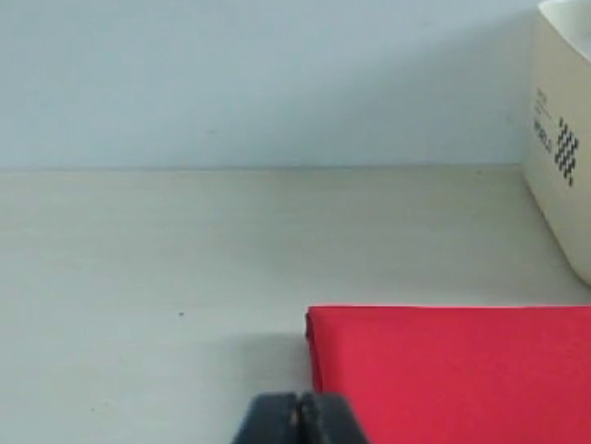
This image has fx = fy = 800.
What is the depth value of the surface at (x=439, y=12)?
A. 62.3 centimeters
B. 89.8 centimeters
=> A.
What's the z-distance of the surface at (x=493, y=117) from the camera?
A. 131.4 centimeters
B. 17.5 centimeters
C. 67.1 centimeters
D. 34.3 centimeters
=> C.
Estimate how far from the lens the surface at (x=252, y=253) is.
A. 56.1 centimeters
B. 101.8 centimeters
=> A.
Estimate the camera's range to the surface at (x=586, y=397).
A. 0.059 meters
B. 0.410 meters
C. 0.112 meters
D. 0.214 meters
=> B.
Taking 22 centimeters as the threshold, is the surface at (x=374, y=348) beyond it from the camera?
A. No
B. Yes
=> B.
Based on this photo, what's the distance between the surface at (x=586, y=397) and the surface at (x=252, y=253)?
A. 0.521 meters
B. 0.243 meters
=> B.
